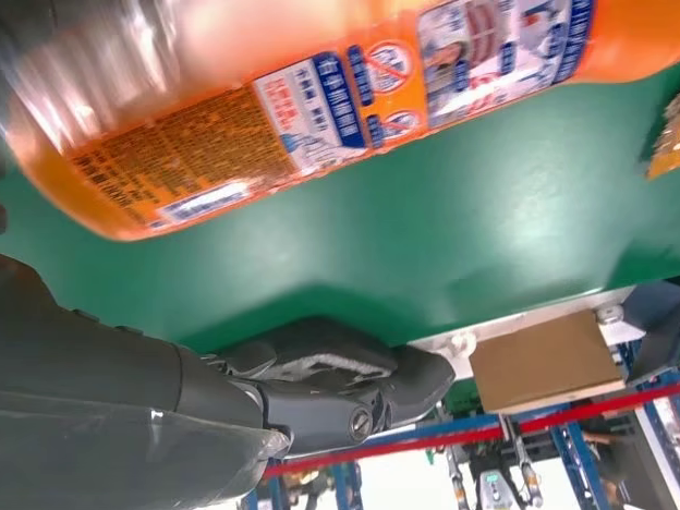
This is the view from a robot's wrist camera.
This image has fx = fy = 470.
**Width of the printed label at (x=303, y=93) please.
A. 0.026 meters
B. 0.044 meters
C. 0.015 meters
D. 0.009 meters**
A.

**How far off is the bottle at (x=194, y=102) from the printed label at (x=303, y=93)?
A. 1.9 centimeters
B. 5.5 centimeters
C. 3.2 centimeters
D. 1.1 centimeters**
C.

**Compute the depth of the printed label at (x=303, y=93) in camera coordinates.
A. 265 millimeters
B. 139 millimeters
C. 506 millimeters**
B.

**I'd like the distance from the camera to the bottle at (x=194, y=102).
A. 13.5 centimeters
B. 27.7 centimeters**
A.

